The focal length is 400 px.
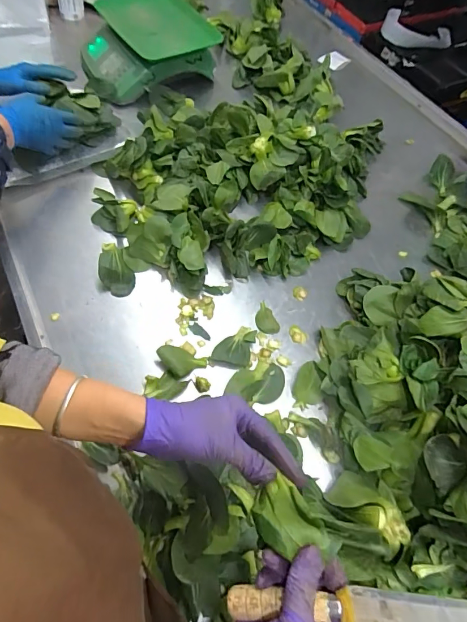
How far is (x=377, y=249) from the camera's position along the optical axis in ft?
2.71

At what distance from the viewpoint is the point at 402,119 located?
1.06 metres

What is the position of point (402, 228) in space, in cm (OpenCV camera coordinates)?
(34.7, -17.6, 86.6)

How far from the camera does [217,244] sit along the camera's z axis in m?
0.74

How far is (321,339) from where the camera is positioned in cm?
69.0

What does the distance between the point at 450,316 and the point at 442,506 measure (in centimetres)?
23.4

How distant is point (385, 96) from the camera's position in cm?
107.7

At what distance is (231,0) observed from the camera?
53.01 inches

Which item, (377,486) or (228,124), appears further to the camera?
(228,124)

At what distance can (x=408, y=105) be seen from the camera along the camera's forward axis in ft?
3.44

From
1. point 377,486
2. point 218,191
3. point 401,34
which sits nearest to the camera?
point 377,486

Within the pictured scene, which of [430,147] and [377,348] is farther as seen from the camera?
[430,147]

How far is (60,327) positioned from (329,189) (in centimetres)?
55.2

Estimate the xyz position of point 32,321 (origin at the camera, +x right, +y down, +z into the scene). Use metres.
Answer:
(-0.321, 0.015, 0.610)

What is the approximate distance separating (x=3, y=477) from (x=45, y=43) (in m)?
1.09

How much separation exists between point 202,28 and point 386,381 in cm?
86.5

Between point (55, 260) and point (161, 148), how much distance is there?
1.064ft

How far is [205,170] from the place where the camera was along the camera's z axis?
0.78m

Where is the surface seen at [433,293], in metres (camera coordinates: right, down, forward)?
(0.281, -0.028, 0.605)

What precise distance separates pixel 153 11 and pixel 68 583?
1.11 metres

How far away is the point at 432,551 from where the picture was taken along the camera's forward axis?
19.42 inches

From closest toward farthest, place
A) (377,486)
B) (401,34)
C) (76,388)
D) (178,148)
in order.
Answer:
(76,388) → (377,486) → (178,148) → (401,34)

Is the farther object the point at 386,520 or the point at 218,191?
the point at 218,191
